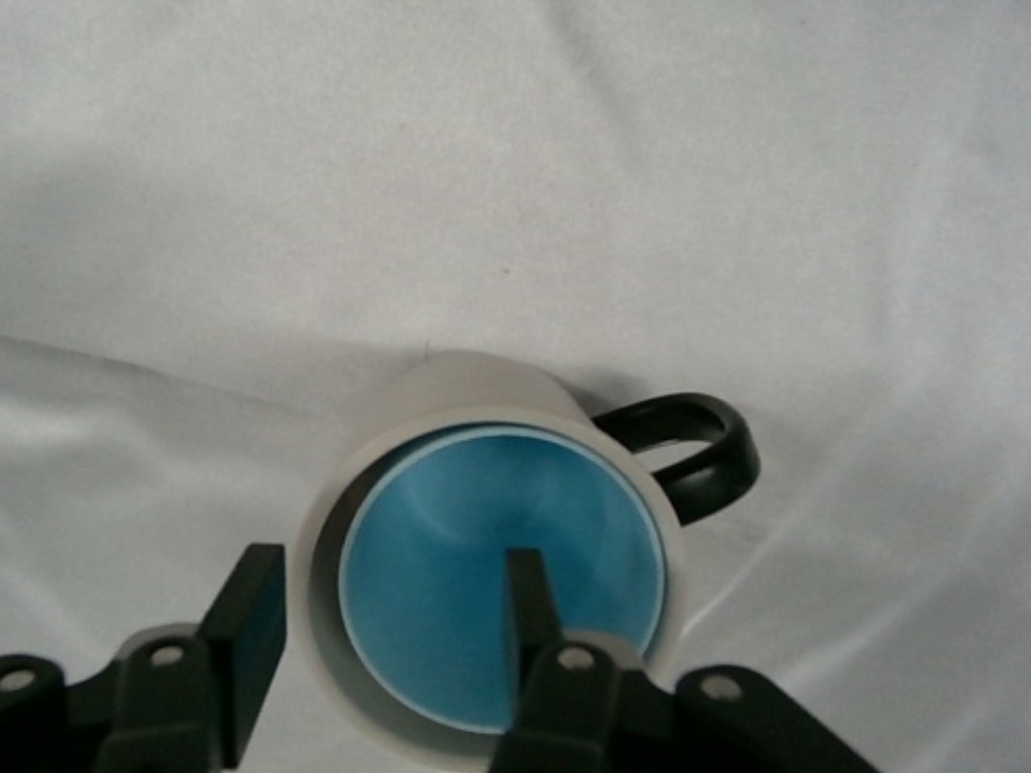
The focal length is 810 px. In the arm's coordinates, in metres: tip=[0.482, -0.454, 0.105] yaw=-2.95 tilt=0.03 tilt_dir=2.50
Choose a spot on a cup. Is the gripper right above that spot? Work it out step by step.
Cup: pixel (458, 572)
Where the gripper would land: (405, 466)
Gap right in the image ≈ 0.016 m
Gap up in the image ≈ -0.028 m
Image right, in the arm's axes = (cos(yaw), sin(yaw)) = (cos(-2.95), sin(-2.95)) = (-0.982, -0.190)
Image up, in the arm's axes = (-sin(yaw), cos(yaw)) = (0.190, -0.982)
Move = gap right × image right + gap up × image up = 0.016 × (-0.982, -0.190) + (-0.028) × (0.190, -0.982) = (-0.021, 0.024) m
Goal = tip + move = (0.482, -0.454) + (-0.021, 0.024) = (0.461, -0.430) m
Distance to move = √((-0.021)² + 0.024²) = 0.032 m
Lined up (within 0.02 m)? 0.032 ≥ 0.02, so no
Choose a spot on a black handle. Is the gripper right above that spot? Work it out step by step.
Black handle: pixel (707, 458)
Where the gripper would land: (405, 466)
Gap right in the image ≈ 0.078 m
Gap up in the image ≈ 0.018 m
Image right, in the arm's axes = (cos(yaw), sin(yaw)) = (cos(-2.95), sin(-2.95)) = (-0.982, -0.190)
Image up, in the arm's axes = (-sin(yaw), cos(yaw)) = (0.190, -0.982)
Move = gap right × image right + gap up × image up = 0.078 × (-0.982, -0.190) + 0.018 × (0.190, -0.982) = (-0.073, -0.032) m
Goal = tip + move = (0.482, -0.454) + (-0.073, -0.032) = (0.409, -0.486) m
Distance to move = √((-0.073)² + (-0.032)²) = 0.080 m
Lined up (within 0.02 m)? 0.080 ≥ 0.02, so no
